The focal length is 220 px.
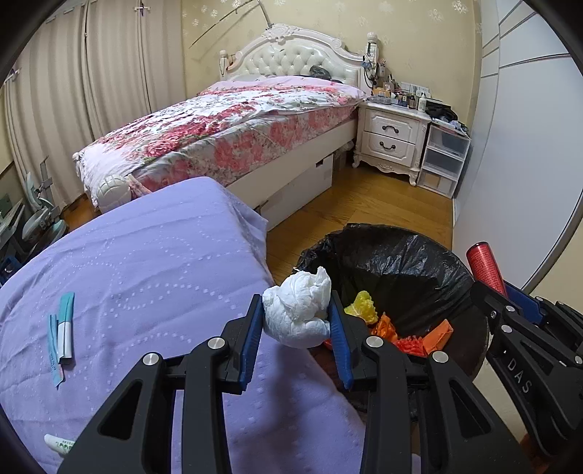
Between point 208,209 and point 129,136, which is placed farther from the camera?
point 129,136

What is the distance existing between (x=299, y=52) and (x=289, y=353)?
237.1 cm

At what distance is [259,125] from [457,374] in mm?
861

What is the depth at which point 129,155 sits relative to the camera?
1.478ft

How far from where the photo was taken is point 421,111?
1.272 metres

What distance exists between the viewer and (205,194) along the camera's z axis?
27.7 centimetres

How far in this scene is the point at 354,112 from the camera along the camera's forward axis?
1378mm

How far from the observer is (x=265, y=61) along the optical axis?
5.761 ft

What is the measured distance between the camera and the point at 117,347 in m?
0.124

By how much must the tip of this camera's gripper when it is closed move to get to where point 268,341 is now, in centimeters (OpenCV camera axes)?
(-1.7, 2.8, 0.5)

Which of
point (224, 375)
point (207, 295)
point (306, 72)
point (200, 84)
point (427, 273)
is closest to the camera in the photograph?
point (224, 375)

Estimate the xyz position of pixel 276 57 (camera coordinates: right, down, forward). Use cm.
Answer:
(-18.9, -191.3, 167.3)

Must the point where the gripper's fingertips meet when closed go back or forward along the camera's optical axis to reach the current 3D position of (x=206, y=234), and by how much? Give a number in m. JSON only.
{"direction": "forward", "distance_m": 0.084}

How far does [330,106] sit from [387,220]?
0.737 meters

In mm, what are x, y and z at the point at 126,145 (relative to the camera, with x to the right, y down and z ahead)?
(-586, -345, 555)

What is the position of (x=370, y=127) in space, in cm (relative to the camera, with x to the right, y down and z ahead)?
(56.1, -87.2, 142.3)

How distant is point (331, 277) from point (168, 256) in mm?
222

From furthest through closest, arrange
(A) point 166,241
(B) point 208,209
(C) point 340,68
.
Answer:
(C) point 340,68 → (B) point 208,209 → (A) point 166,241

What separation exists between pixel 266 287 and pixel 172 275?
0.088 meters

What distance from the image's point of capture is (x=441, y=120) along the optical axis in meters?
1.140

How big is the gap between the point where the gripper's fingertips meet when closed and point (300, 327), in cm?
3.7

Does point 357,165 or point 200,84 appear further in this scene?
point 200,84

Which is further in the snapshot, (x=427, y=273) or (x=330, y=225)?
(x=330, y=225)

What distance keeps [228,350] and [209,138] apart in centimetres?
68.4

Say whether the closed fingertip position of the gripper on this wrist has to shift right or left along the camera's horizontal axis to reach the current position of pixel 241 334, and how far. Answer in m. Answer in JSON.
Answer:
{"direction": "left", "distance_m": 0.020}

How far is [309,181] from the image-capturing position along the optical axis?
4.140ft

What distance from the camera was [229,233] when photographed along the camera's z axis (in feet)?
0.708
